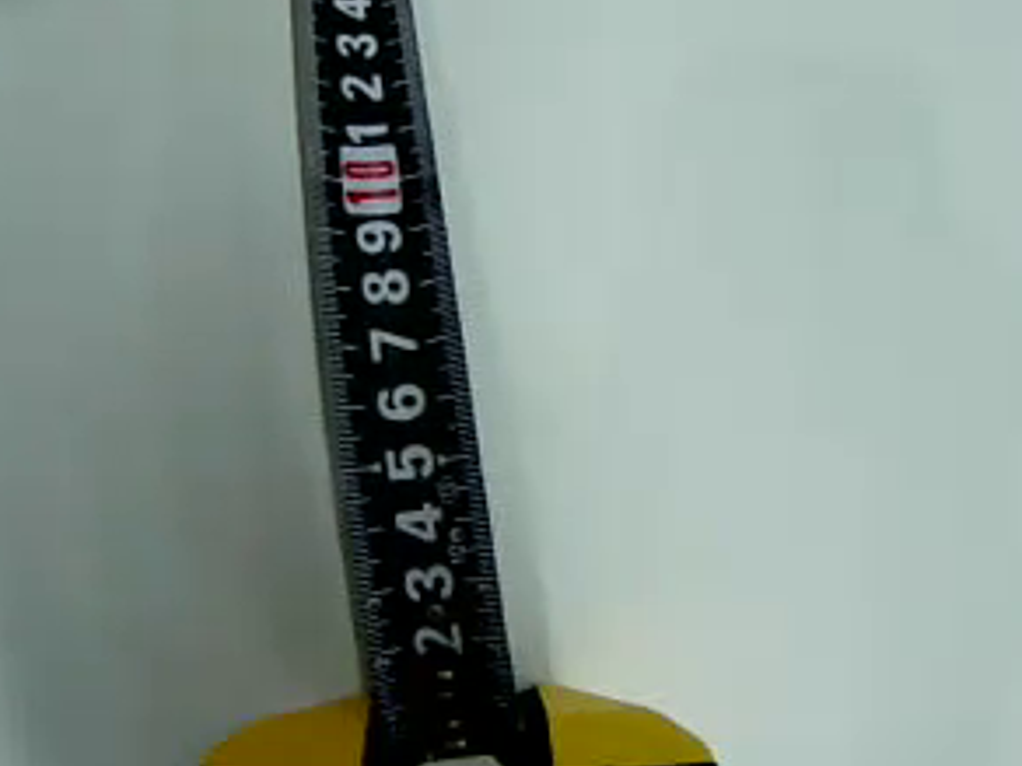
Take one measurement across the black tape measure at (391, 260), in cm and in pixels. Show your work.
Real span ≈ 2.3 cm
Edge pixels: (313, 272), (444, 253)
Span in the image = √((444 - 313)² + (272 - 253)²) = 132 px
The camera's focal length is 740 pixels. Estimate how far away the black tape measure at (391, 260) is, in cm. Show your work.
Depth = focal length · real span / span in the image = 740 · 2.3 / 132 = 12.9 cm
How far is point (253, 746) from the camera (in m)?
0.088
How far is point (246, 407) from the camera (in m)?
0.136
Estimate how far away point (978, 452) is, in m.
0.129
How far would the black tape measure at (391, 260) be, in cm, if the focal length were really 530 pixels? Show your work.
Depth = focal length · real span / span in the image = 530 · 2.3 / 132 = 9.2 cm
